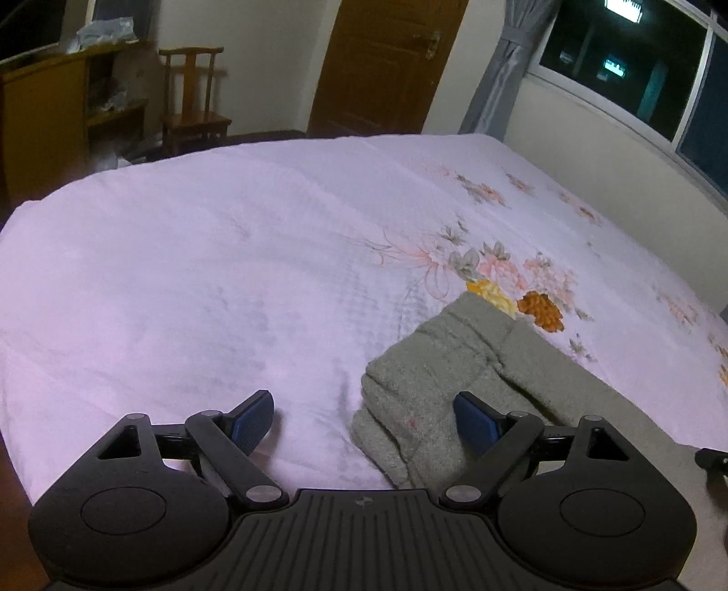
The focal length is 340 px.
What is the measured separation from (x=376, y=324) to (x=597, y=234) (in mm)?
728

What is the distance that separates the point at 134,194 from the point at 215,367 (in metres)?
0.22

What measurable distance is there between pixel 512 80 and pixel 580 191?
1.999 feet

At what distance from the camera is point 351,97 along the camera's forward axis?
1753mm

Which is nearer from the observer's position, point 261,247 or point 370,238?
point 261,247

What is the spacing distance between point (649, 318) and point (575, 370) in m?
0.39

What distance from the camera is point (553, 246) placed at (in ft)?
1.56

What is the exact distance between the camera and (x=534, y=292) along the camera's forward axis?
0.35 metres

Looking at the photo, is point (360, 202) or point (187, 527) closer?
point (187, 527)

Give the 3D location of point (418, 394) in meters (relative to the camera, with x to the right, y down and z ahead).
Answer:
(0.024, 0.035, 0.152)

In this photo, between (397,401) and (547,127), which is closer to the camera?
(397,401)

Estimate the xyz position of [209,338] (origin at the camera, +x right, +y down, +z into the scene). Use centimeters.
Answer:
(-8.9, 1.3, 18.2)

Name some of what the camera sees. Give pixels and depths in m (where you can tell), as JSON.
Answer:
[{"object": "bed", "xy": [204, 272], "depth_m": 0.218}, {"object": "door", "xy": [386, 64], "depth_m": 1.530}, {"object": "grey pants", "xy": [436, 363], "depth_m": 0.171}, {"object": "wooden chair", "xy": [193, 97], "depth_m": 1.294}, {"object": "curtained window", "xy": [628, 59]}]

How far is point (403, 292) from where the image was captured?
274 mm

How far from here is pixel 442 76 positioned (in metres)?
1.41

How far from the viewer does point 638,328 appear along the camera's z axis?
370 millimetres

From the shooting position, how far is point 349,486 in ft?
0.49

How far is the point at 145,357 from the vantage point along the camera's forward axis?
0.16m
